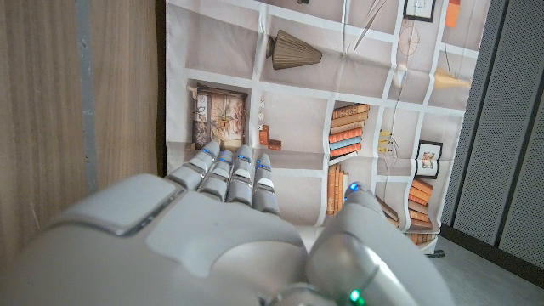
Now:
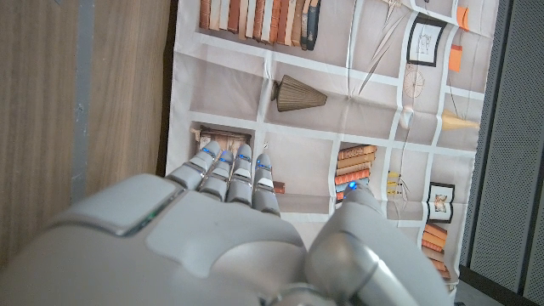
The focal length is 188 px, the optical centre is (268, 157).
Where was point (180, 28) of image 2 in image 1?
out of view
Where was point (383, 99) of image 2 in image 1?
[378, 56]
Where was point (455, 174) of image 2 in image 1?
[443, 133]
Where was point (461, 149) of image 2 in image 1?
[451, 108]
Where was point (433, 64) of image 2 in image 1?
[430, 19]
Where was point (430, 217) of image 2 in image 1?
[417, 173]
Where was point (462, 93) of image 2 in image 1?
[457, 51]
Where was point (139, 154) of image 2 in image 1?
[140, 106]
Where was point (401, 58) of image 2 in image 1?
[398, 12]
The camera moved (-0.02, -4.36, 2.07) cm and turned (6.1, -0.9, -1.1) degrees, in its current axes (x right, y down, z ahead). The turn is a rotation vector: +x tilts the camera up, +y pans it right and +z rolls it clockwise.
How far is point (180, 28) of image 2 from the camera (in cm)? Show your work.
In image 1: out of view, so can't triangulate
Estimated depth ≈ 36.4 cm
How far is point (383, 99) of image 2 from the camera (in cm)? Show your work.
In image 1: (378, 56)
Lens distortion: small, but non-square pixels can throw off triangulation
Estimated depth ≈ 47.8 cm
